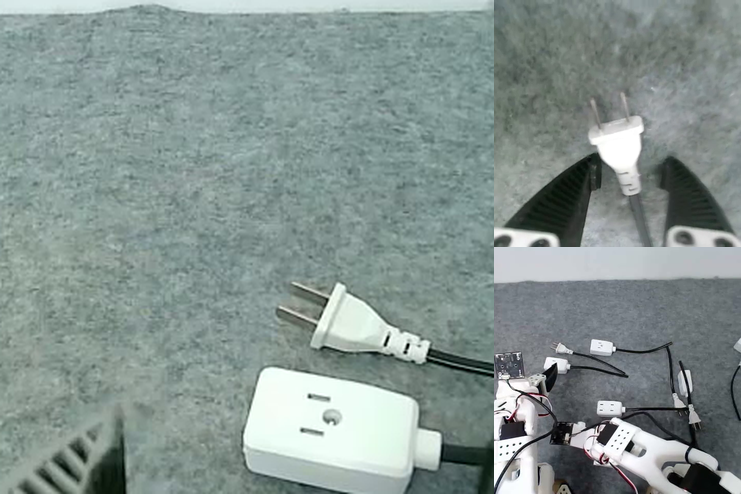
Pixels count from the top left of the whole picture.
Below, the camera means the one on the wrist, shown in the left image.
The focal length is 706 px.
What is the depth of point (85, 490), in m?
0.102
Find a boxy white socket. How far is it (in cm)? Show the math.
Position in the image: (336, 432)
Endpoints: (248, 417), (440, 455)
Size in pixels = sqrt((440 - 248)^2 + (455 - 417)^2) = 196 px
Actual size ≈ 5.8 cm
Depth = focal length * actual size / size in pixels = 706 * 5.8 / 196 = 20.9 cm
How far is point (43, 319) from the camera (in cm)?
27.0
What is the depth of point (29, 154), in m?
0.329
